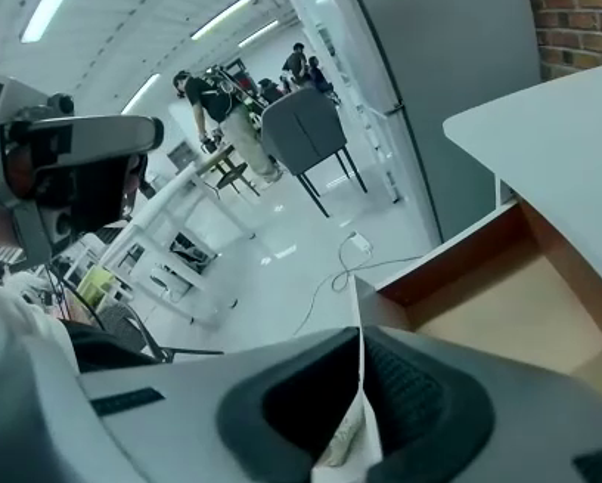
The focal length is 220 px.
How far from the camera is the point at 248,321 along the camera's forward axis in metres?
1.388

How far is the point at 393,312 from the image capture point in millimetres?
375

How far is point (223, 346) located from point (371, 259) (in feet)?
3.447

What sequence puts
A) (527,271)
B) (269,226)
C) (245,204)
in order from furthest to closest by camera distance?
(245,204), (269,226), (527,271)

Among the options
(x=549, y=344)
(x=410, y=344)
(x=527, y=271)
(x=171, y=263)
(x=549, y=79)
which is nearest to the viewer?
(x=410, y=344)

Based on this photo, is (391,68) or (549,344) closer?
(549,344)

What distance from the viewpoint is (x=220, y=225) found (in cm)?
275.8

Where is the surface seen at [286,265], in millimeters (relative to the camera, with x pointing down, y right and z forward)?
(159, -96, 1525)

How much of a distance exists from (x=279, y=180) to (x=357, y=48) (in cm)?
233.4

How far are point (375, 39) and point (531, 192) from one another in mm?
516

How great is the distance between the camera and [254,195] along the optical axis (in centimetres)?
280.3

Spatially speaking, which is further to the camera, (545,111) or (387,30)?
(387,30)

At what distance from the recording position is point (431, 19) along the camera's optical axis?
31.5cm

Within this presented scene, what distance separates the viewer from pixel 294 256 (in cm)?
154.3

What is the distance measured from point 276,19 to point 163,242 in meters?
4.700

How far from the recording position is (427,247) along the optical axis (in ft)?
3.184

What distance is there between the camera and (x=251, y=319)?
1.382 m

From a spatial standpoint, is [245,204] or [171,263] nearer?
[171,263]

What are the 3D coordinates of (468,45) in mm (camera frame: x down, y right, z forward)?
(-508, 398, 332)

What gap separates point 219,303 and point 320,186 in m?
1.270

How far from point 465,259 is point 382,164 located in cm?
95.7

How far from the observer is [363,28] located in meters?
0.361

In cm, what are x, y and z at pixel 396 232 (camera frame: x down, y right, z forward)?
(-4.3, 52.2, 114.9)
